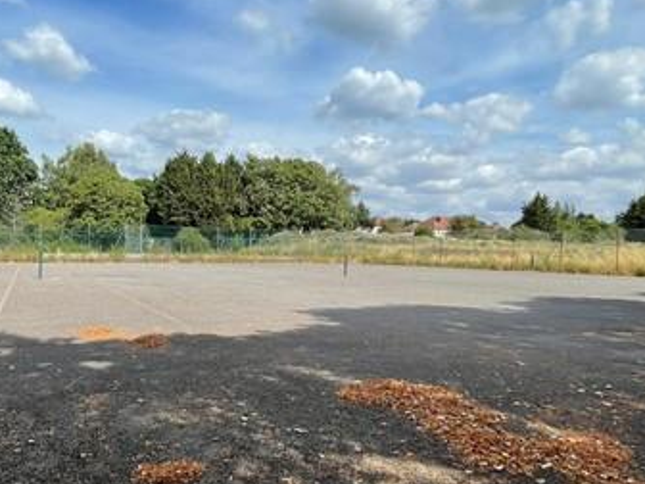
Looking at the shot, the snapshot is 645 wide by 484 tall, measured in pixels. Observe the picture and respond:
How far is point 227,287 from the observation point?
18.4 meters

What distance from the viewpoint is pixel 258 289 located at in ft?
58.8

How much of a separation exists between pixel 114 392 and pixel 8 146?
5514cm

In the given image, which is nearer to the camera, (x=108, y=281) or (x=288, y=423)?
(x=288, y=423)

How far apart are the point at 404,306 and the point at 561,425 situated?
8.74m

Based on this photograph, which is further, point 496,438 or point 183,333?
point 183,333

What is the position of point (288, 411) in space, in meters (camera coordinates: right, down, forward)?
(-0.29, 1.42, 5.07)

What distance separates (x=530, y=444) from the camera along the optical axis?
4.58 m

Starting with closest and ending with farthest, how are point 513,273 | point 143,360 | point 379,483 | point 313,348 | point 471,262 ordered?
point 379,483
point 143,360
point 313,348
point 513,273
point 471,262

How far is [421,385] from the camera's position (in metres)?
6.23

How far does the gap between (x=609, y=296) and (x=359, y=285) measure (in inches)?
274

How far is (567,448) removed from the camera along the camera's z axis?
14.9 feet

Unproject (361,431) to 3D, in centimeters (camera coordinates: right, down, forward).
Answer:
(28, 143, 467)

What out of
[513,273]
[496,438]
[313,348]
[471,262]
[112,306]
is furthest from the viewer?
[471,262]

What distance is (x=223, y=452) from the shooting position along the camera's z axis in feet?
13.3

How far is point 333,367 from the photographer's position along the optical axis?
22.8 ft

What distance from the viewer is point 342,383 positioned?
6.23 meters

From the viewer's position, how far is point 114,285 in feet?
58.8

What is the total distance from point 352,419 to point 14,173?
2216 inches

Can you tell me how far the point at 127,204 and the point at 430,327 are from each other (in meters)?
44.6

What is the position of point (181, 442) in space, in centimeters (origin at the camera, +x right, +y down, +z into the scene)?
(-100, 142, 416)

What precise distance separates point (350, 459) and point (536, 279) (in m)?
22.7

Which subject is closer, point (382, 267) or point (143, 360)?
point (143, 360)
